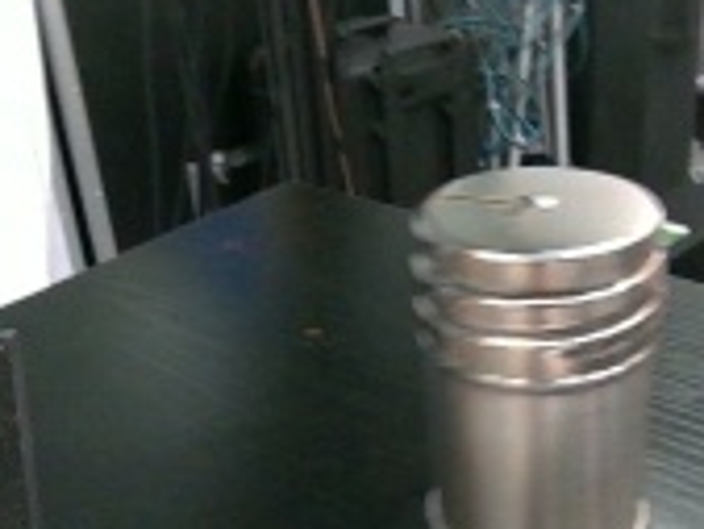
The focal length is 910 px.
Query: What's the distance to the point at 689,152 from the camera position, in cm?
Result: 250.6
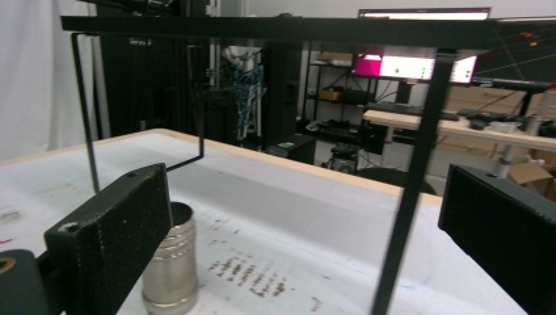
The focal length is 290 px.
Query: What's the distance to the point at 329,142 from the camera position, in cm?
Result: 316.0
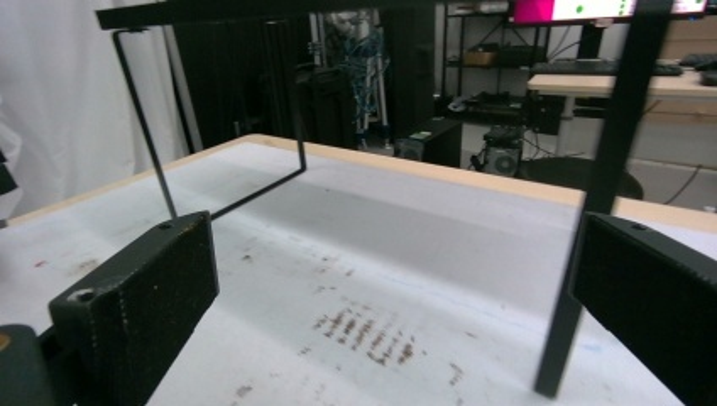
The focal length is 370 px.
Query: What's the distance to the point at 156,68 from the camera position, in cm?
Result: 167.0
